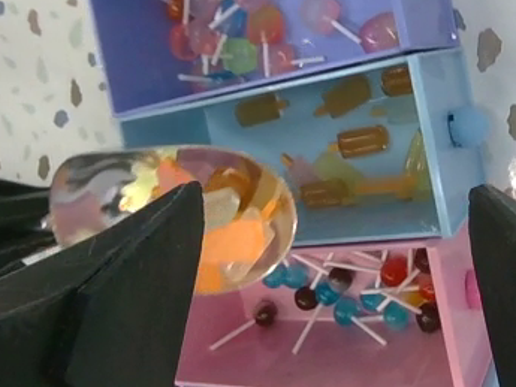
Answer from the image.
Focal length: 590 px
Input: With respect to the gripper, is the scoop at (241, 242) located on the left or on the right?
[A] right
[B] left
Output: [B] left
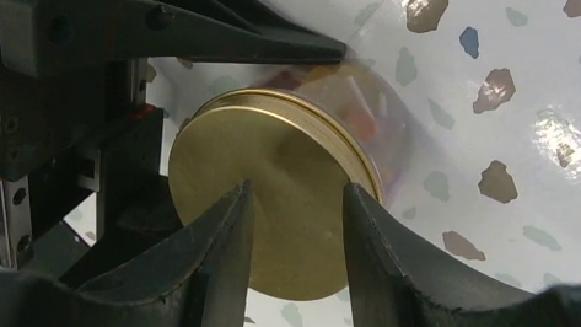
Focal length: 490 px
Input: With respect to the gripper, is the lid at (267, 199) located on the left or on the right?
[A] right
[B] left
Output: [B] left
